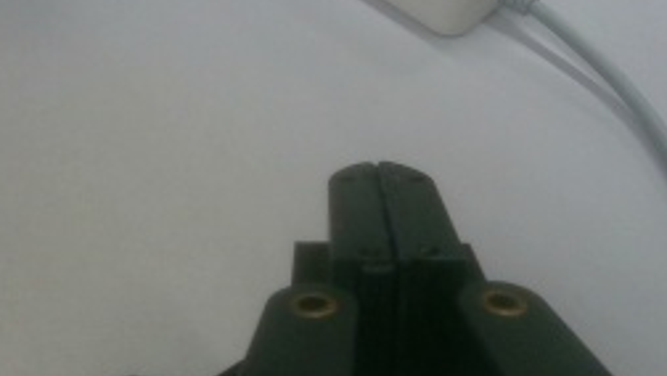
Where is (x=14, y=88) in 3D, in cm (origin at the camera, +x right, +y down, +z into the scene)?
(-13.5, -4.2, 23.9)

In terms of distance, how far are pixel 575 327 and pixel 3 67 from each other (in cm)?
25.1

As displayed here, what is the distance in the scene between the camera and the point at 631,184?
0.765 feet

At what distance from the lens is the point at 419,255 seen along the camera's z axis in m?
0.085

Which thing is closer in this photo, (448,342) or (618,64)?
(448,342)

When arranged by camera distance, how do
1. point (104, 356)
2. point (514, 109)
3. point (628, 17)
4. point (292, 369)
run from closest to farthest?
point (292, 369), point (104, 356), point (514, 109), point (628, 17)

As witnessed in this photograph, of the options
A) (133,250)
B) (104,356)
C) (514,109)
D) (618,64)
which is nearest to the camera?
(104,356)

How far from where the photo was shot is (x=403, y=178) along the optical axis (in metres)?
0.121

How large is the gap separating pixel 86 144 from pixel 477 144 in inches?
6.23

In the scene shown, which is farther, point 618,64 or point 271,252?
point 618,64

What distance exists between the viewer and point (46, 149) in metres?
0.222

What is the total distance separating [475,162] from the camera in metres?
0.234

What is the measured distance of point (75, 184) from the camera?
0.705 feet

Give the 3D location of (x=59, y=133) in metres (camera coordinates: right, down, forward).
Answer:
(-0.110, -0.022, 0.227)

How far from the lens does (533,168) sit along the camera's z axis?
0.768 feet

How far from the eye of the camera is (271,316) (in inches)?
2.85

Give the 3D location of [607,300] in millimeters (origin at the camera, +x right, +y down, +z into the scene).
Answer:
(96, 39, 204)

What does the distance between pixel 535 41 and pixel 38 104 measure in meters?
0.228

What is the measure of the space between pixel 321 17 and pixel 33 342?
0.186 meters

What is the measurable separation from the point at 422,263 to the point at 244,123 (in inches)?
6.53

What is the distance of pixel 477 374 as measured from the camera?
0.067 meters

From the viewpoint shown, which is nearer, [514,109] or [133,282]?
[133,282]

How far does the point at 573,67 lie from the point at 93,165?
0.216m
